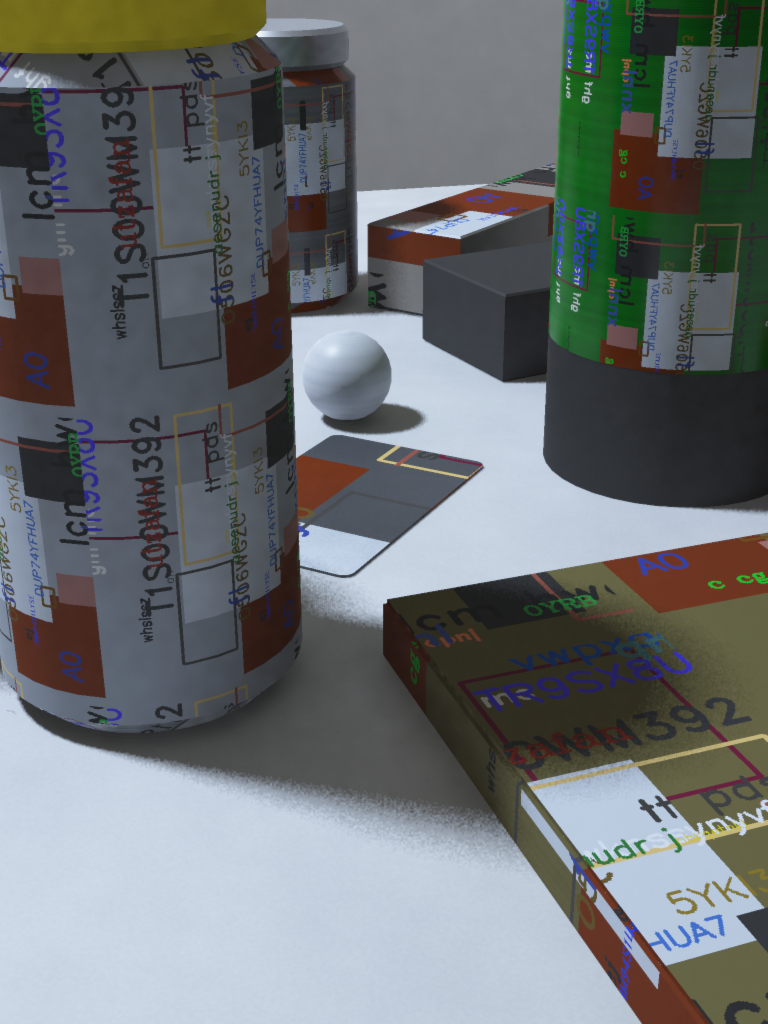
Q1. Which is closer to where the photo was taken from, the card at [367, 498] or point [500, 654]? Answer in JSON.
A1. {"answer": "point [500, 654]"}

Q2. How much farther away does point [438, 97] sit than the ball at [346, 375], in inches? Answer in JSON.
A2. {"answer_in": 99.6}

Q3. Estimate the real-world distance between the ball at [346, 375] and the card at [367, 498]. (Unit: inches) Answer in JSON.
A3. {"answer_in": 2.3}

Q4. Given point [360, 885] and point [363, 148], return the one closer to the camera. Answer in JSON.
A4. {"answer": "point [360, 885]"}

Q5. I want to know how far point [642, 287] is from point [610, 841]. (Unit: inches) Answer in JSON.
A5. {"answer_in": 7.2}

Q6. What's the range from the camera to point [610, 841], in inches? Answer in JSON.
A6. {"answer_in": 9.2}

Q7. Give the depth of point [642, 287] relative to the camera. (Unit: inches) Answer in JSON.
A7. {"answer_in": 14.5}

